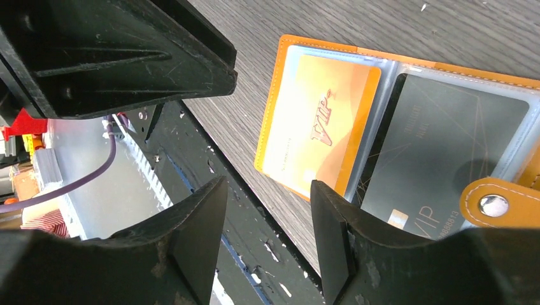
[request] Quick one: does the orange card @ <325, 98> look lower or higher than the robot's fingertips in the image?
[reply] The orange card @ <325, 98> is higher in the image.
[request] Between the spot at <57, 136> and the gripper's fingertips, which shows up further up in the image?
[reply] The spot at <57, 136> is further up in the image.
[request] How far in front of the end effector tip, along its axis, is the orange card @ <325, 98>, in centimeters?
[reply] Looks like 5 cm.
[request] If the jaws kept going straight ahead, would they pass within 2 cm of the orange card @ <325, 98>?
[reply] no
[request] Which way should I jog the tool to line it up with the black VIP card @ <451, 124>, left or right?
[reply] Confirmed: right.
